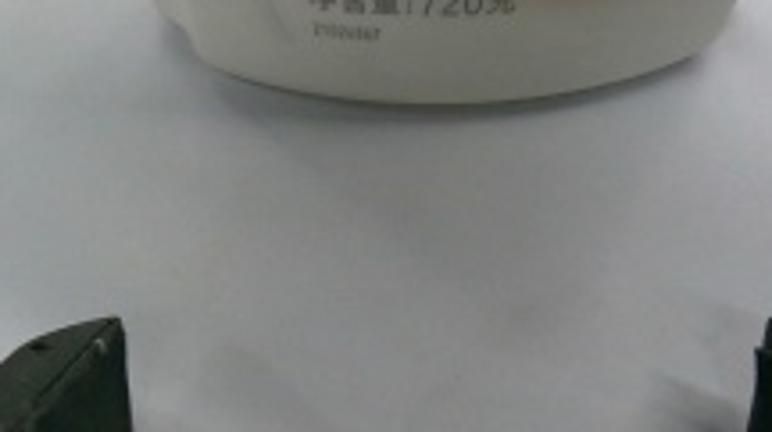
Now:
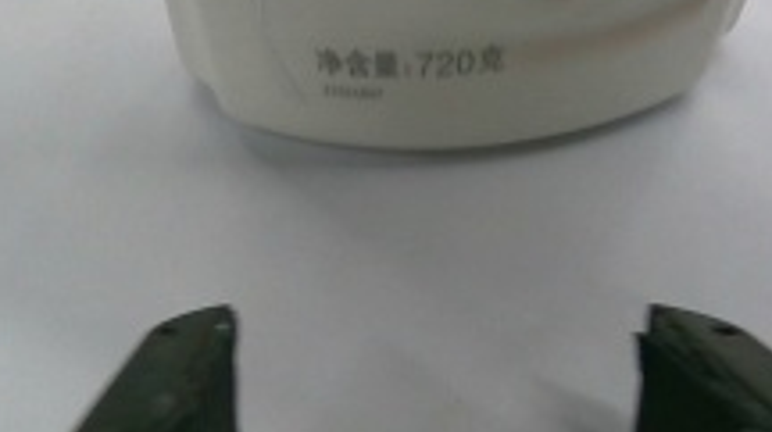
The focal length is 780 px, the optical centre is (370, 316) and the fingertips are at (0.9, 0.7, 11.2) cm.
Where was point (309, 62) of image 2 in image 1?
out of view
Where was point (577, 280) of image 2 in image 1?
[590, 253]
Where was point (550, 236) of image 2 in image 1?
[559, 205]
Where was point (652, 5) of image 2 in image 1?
out of view
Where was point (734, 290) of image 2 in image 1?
[756, 266]
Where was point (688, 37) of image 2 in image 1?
out of view
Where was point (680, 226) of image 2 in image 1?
[698, 197]
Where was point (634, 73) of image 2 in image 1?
[654, 24]
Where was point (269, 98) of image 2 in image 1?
[251, 37]
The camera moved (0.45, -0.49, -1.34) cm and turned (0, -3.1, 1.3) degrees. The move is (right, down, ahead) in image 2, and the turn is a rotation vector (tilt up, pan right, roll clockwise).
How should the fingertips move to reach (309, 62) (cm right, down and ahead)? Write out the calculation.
In image 1: out of view, so can't triangulate
Estimated depth ≈ 12.2 cm
Right of the camera = (x - centre x) · depth / focal length = (309 - 370) · 12.2 / 780 = -1.0 cm
Down from the camera = (y - centre y) · depth / focal length = (62 - 316) · 12.2 / 780 = -4.0 cm
Offset = (right, down, depth) - fingertips = (-1.0, -4.0, 12.2) - (0.9, 0.7, 11.2) = (-1.9, -4.7, 1.0) cm
Between the fingers? no
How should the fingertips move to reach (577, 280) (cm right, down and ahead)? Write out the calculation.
In image 1: (590, 253)
Lens distortion: small
With the camera's turn undone = (590, 253) rotated by (0, 3.1, -1.3) degrees = (635, 246)
Parallax in x = 635 - 577 = 58 px
Pixels from centre = 635 - 370 = 265 px
Depth = (focal length · move right - pixels from centre · move ahead) / parallax = (780 · 0.45 - 265 · (-1.34)) / 58 = (351 - (-355.1)) / 58 = 706.1 / 58 = 12.2 cm
Right of the camera = (x - centre x) · depth / focal length = (577 - 370) · 12.2 / 780 = 3.2 cm
Down from the camera = (y - centre y) · depth / focal length = (280 - 316) · 12.2 / 780 = -0.6 cm
Offset = (right, down, depth) - fingertips = (3.2, -0.6, 12.2) - (0.9, 0.7, 11.2) = (2.3, -1.3, 1.0) cm
Between the fingers? maybe
